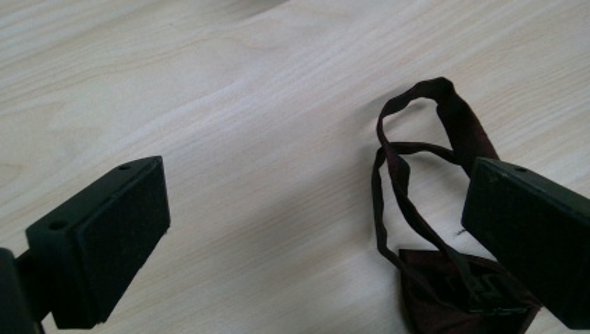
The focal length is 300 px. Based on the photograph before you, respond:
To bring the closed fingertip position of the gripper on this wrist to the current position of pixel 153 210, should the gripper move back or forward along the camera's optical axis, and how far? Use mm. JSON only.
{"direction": "back", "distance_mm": 26}

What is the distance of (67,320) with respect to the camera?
6.2 cm

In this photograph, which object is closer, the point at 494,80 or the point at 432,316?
the point at 432,316

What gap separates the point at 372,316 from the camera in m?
0.140

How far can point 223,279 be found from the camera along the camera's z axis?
0.141 m

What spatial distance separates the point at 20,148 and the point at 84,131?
0.031 metres

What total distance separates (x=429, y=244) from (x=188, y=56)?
153 millimetres

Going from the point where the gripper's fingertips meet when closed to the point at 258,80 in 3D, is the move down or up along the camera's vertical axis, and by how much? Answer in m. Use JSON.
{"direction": "up", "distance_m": 0.047}

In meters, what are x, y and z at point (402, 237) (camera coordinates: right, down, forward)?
(0.052, 0.034, 0.146)

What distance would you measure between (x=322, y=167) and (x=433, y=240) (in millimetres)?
61

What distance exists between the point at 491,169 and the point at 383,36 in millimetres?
105

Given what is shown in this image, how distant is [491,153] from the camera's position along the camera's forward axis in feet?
0.438

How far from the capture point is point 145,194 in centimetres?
8.1

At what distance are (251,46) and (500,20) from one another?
136 millimetres

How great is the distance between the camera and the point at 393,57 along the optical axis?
15.9cm

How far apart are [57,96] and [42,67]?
0.060ft

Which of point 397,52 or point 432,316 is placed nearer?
point 432,316

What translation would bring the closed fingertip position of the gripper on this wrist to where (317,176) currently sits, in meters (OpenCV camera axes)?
(0.001, 0.002, 0.037)

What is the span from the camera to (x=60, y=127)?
0.490ft

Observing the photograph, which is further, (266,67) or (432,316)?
(266,67)

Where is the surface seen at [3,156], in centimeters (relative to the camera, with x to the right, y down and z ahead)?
(-14.2, -0.5, 14.7)

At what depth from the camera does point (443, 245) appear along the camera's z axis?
0.133 m

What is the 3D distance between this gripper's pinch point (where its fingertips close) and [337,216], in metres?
0.042

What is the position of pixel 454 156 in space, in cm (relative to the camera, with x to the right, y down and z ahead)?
(7.9, -0.5, 14.9)

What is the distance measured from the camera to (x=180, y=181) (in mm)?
147
